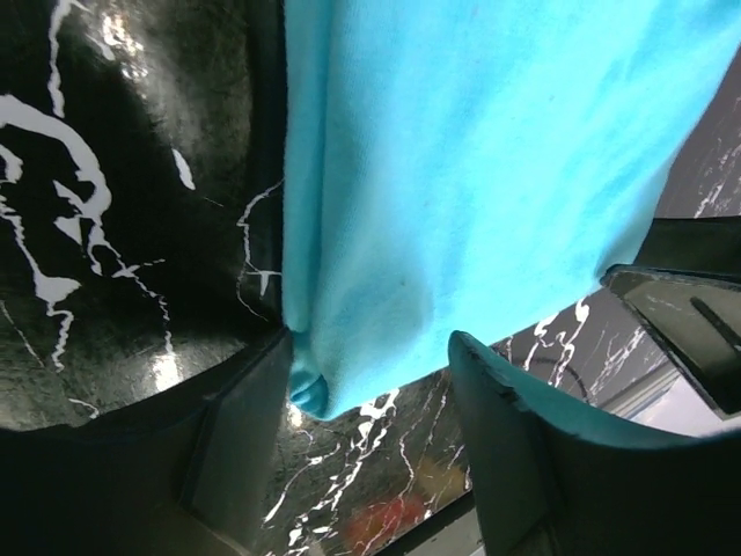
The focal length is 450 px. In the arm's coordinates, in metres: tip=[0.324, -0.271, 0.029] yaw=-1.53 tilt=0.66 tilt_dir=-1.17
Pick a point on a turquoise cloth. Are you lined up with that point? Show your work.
Turquoise cloth: at (482, 150)
Where the gripper would land, going straight down: (366, 340)
Offset right in the picture ≈ 0.037 m
Offset up in the picture ≈ 0.058 m
Picture right, in the arm's axes = (cos(yaw), sin(yaw)) = (cos(-1.53), sin(-1.53)) = (0.041, -0.999)
Picture up, in the arm's axes = (-sin(yaw), cos(yaw)) = (0.999, 0.041)
Move = offset right · picture right + offset up · picture up = 0.037 · (0.041, -0.999) + 0.058 · (0.999, 0.041) = (0.059, -0.035) m
Goal = tip + move = (0.324, -0.271) + (0.059, -0.035) = (0.383, -0.306) m
Distance to move = √(0.059² + (-0.035)²) = 0.069 m
Lined up (within 0.02 m)? 0.069 ≥ 0.02, so no
